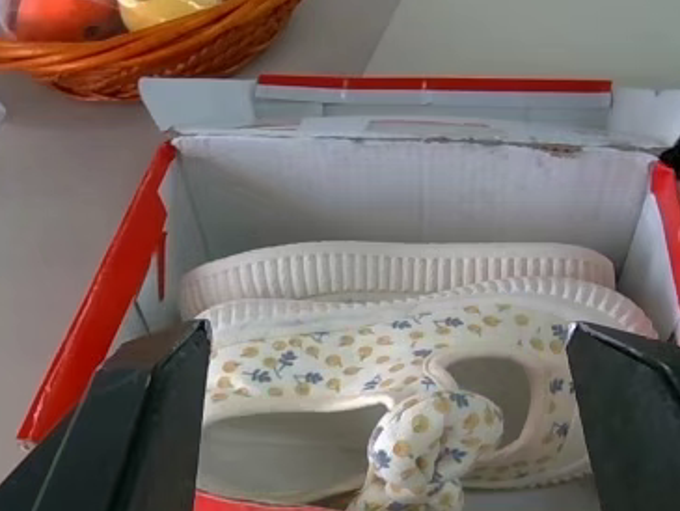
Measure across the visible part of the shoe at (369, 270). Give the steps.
Actual size ≈ 15.7 cm
Opposite edges: (180, 285), (599, 254)
Size in pixels = √((599 − 180)² + (285 − 254)²) = 420 px
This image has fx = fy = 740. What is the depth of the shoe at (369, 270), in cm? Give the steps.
Distance = focal length × actual size ÷ size in pixels = 740 × 15.7 ÷ 420 = 27.7 cm
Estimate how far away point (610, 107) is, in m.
0.291
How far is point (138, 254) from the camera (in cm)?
27.7
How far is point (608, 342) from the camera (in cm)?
9.3
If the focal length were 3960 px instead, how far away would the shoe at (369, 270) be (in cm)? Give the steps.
Distance = focal length × actual size ÷ size in pixels = 3960 × 15.7 ÷ 420 = 148.0 cm
